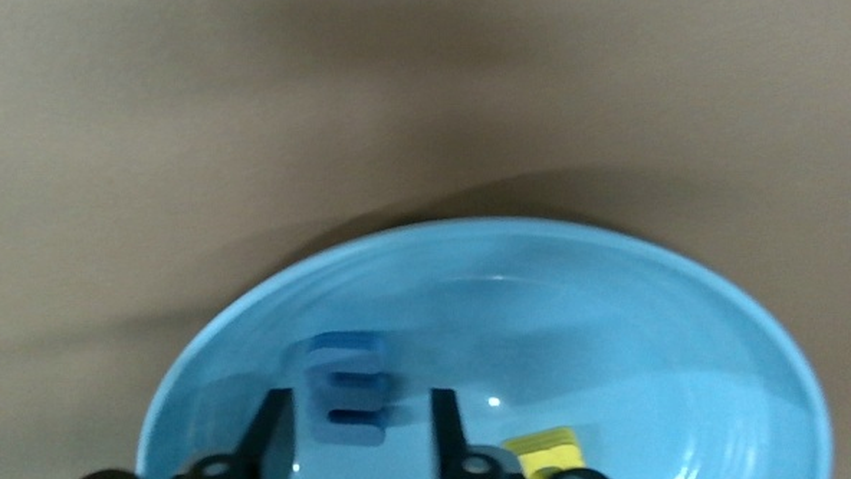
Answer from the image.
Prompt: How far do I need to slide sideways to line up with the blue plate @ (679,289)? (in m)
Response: right: 0.084

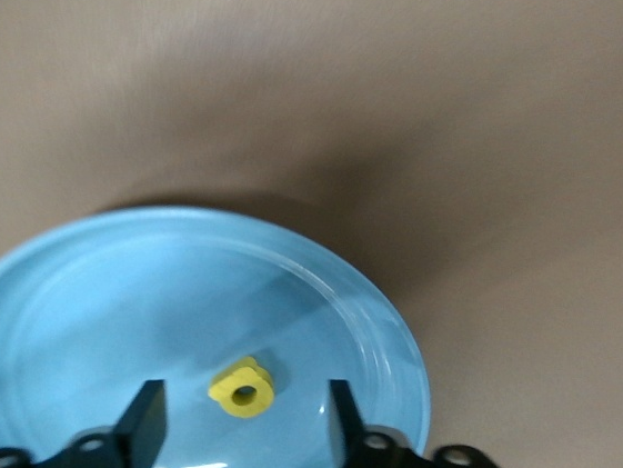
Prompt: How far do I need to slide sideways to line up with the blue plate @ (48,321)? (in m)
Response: left: 0.082

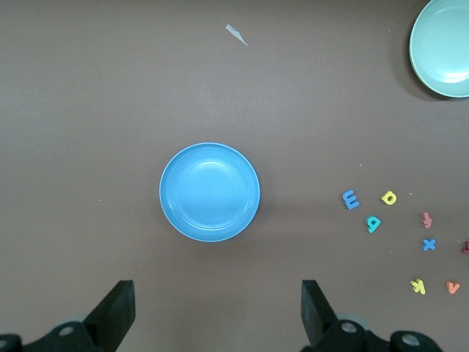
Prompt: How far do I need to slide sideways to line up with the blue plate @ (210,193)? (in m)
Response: left: 0.043

